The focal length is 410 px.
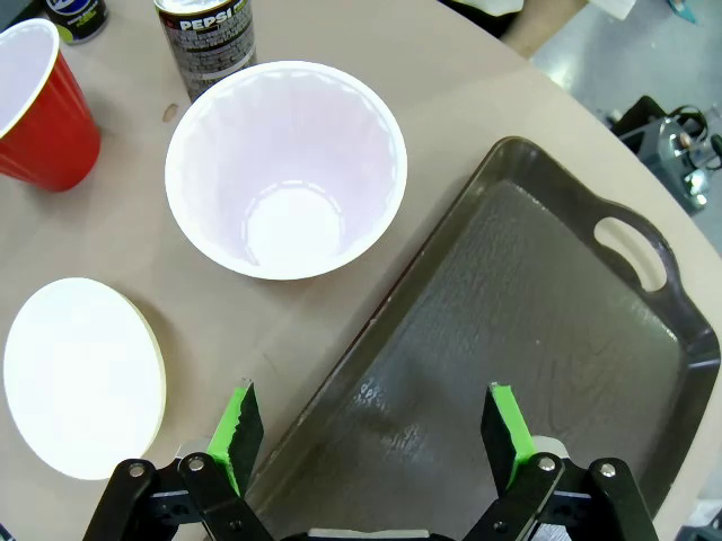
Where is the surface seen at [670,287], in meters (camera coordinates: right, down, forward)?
(0.269, 0.008, 0.286)

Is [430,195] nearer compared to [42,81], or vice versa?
[42,81]

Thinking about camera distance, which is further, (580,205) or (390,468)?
(580,205)

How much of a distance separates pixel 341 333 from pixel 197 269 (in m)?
0.101

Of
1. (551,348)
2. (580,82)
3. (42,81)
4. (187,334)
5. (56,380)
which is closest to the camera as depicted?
(42,81)

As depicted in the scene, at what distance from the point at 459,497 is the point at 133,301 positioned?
0.254 metres

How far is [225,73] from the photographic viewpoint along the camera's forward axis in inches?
8.38

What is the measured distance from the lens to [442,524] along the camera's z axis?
9.46 inches

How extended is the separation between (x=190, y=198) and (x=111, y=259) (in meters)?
0.126

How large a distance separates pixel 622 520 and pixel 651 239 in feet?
0.943

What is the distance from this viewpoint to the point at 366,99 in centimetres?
17.0

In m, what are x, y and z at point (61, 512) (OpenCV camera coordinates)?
(-0.221, 0.171, 0.205)

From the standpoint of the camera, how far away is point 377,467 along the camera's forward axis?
0.242 m

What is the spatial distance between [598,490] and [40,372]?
0.868 ft

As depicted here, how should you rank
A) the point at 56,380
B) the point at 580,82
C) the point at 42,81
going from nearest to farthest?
1. the point at 42,81
2. the point at 56,380
3. the point at 580,82

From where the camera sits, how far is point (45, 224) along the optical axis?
0.238 m

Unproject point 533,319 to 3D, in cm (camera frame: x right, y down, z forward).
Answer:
(12.0, 2.9, 27.0)

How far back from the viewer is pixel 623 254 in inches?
11.46

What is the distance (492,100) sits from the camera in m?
0.298

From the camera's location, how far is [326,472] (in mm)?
237

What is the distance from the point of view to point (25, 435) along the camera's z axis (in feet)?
0.557

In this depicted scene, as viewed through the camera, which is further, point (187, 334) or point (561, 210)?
point (561, 210)

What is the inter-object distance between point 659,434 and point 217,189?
1.273 feet
